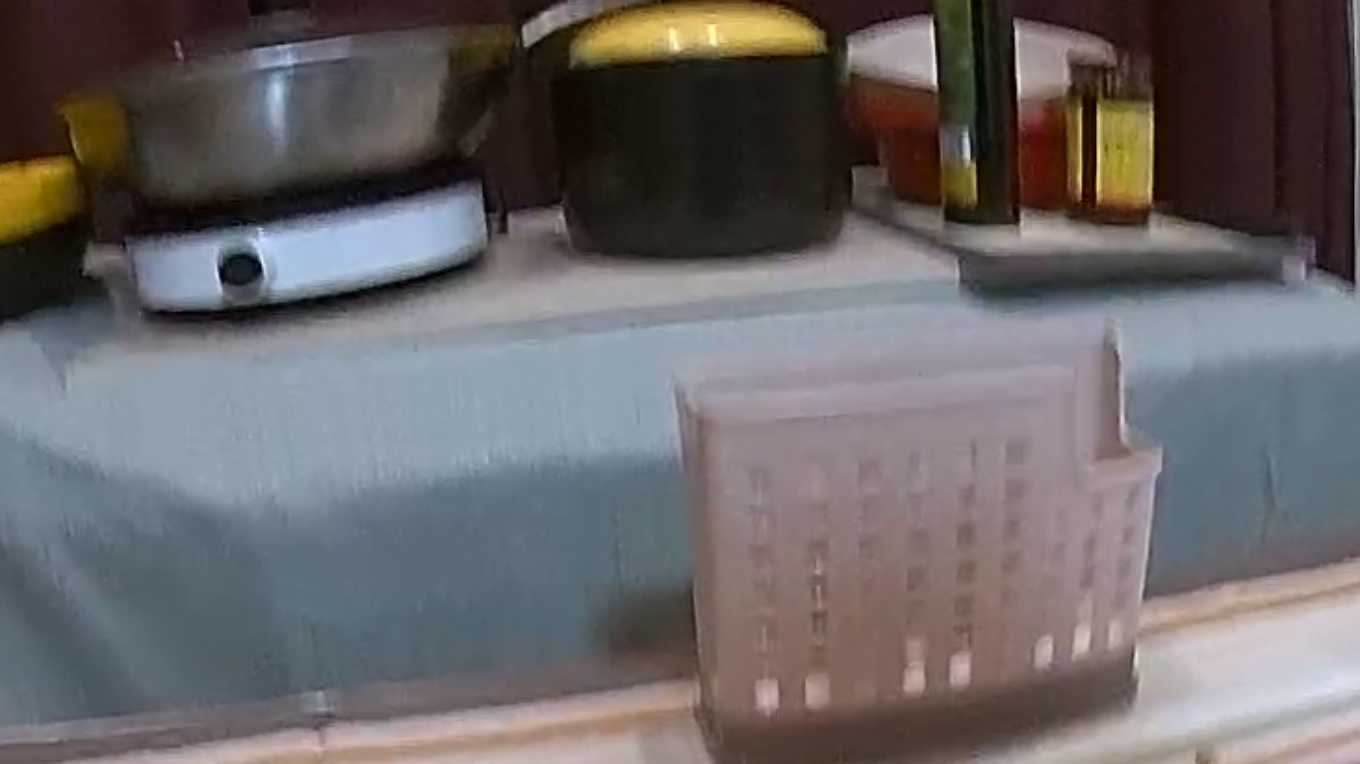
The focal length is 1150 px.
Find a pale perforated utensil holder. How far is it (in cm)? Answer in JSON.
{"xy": [913, 551], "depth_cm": 41.0}
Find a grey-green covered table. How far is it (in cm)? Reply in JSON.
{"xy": [295, 455], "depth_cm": 61.1}
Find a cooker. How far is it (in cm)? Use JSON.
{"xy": [305, 125], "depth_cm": 63.8}
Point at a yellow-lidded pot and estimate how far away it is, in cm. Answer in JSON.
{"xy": [702, 134], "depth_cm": 72.9}
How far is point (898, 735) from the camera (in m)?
0.438
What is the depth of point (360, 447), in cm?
61.6
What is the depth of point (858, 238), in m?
0.827
